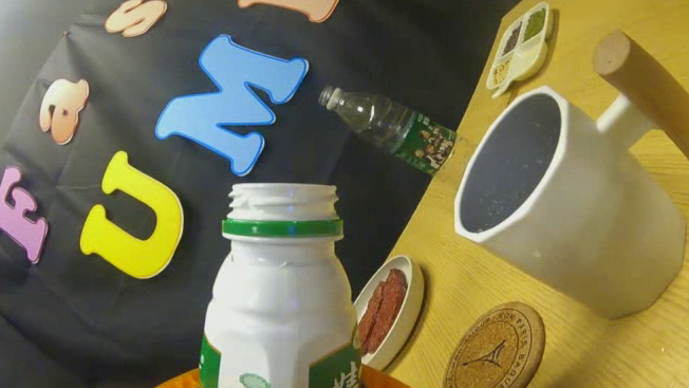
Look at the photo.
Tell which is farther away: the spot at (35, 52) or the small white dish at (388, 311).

spot at (35, 52)

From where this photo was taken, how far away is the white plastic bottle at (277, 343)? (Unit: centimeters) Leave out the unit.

8.6

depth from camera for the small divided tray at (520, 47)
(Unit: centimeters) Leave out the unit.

43.0

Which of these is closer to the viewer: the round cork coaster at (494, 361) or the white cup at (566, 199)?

white cup

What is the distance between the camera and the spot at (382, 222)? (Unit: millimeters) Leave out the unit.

750

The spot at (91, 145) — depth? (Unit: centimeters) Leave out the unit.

76.8

